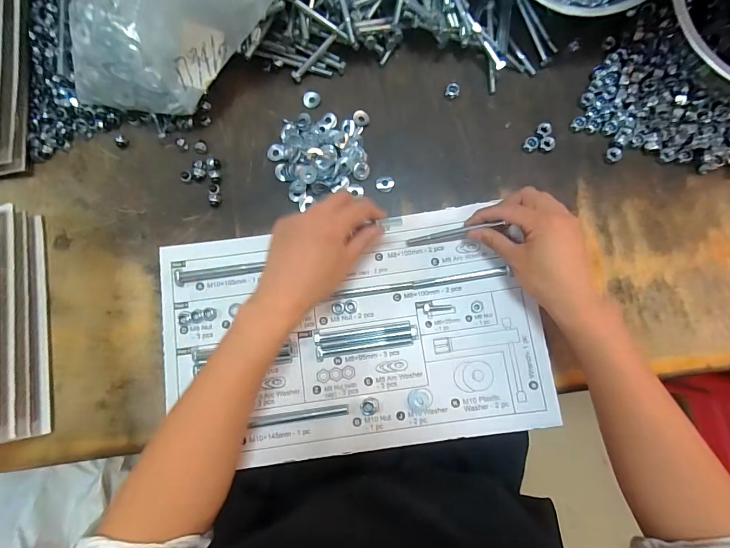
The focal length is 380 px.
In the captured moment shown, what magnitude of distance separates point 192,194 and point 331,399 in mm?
282

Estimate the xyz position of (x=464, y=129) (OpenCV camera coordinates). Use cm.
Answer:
(11.7, -16.9, 45.2)

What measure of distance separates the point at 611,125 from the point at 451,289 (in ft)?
0.884

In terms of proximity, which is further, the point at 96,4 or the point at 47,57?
the point at 47,57

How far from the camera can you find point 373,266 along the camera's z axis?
425 millimetres

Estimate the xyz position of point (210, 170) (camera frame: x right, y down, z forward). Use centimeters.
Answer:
(-17.8, -11.9, 44.4)

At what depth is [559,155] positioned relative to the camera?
1.459 ft

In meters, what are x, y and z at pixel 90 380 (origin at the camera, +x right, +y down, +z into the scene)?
(-0.297, 0.115, 0.417)

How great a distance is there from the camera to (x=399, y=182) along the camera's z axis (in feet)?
1.453

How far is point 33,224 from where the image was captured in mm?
436

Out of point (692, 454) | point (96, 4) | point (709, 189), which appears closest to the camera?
point (692, 454)

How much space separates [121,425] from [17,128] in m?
0.357

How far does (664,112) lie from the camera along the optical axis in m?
0.430

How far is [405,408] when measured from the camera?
398 millimetres

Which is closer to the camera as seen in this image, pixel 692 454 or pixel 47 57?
pixel 692 454

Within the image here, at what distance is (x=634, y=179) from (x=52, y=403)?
0.687m

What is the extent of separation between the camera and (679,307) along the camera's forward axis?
0.412 m

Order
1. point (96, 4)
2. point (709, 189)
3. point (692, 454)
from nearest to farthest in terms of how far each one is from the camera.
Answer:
point (692, 454)
point (96, 4)
point (709, 189)

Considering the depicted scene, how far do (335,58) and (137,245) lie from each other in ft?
1.048

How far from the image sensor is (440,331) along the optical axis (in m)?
0.409

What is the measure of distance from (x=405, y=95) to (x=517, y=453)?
1.453 ft

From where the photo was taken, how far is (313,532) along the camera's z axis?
0.949 feet

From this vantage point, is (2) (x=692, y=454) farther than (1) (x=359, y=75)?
No
